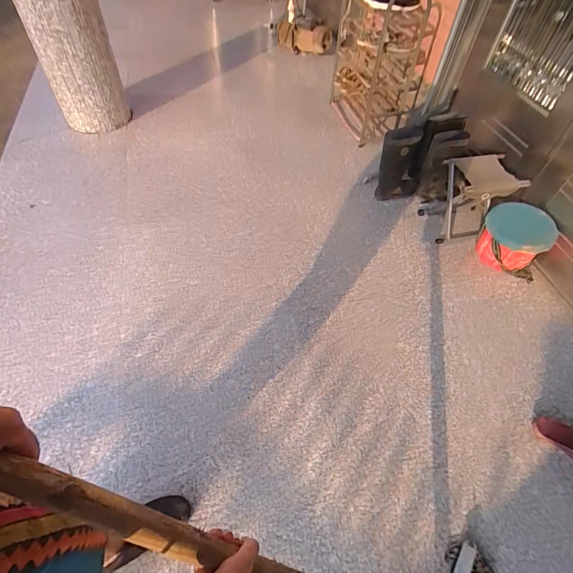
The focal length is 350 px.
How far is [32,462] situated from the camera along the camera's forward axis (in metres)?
0.33

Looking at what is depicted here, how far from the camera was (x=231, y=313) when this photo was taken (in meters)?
1.31

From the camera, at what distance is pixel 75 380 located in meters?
1.14

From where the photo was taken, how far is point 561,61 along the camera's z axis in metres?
1.41

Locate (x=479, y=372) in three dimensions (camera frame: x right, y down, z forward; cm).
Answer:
(66.3, 29.6, 121.5)

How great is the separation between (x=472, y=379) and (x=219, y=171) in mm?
1505

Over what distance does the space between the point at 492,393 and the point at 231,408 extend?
2.824 feet

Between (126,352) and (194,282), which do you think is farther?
(194,282)

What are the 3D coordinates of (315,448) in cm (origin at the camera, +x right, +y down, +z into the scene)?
(8.6, 47.3, 103.5)

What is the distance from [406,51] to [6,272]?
2.17 m

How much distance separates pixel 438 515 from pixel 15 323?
1.49 m

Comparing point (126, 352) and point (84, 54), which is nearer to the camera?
point (126, 352)

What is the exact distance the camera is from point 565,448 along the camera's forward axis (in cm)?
107.3

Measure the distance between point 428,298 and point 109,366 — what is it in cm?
119.8

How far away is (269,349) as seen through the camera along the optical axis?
4.003 feet

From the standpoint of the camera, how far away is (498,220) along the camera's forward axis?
4.971ft

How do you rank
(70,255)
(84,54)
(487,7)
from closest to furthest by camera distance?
(70,255) < (487,7) < (84,54)

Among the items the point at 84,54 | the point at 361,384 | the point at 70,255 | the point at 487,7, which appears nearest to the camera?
the point at 361,384

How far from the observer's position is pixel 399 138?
155.2 centimetres

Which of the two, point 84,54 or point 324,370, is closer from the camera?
point 324,370

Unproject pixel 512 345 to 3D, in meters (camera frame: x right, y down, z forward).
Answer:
(0.834, 0.218, 1.306)

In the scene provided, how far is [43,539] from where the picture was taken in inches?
19.21

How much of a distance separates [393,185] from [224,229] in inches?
33.14
